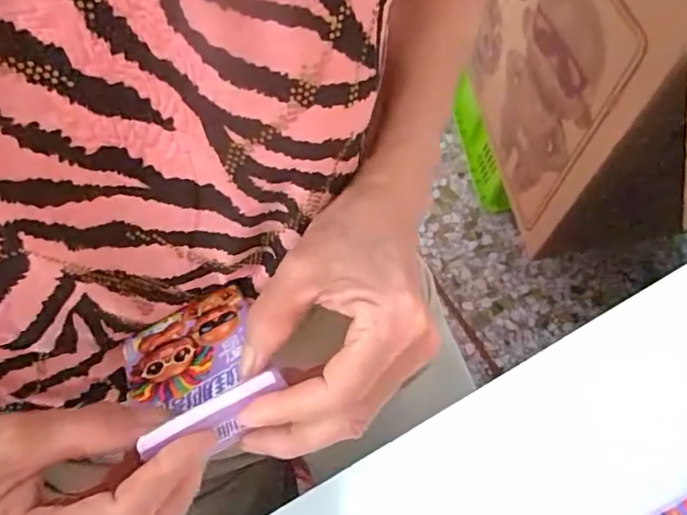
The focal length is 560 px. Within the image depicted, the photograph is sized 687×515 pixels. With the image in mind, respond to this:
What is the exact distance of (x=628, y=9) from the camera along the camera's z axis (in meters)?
0.592

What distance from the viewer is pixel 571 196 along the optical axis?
2.579 ft

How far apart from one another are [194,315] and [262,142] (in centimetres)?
10.8

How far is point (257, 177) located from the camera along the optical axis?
23.9cm

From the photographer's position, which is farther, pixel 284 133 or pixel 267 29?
pixel 284 133

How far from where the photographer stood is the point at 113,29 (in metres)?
0.190

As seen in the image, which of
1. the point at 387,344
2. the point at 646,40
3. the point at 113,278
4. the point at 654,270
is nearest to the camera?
the point at 387,344

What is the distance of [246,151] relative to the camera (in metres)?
0.230

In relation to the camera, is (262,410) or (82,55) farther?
(262,410)

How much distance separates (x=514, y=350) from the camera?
3.487 ft

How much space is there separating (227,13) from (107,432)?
0.163 meters

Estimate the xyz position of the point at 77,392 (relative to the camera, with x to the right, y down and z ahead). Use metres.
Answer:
(-0.144, 0.074, 0.305)

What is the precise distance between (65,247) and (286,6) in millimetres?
124

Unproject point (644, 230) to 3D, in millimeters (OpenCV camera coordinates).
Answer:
(581, -50, 1083)

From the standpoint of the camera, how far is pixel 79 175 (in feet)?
0.711

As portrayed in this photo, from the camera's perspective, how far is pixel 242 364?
0.247m

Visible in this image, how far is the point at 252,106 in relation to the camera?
217 millimetres

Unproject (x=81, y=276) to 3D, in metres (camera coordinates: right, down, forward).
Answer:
(-0.109, 0.008, 0.237)

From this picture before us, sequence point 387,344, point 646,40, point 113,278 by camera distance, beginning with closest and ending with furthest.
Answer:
point 387,344, point 113,278, point 646,40

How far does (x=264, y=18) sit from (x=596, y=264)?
3.430 ft

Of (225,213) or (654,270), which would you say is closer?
(225,213)

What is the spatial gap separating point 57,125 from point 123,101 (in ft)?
0.078

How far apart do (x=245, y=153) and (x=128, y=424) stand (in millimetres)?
120
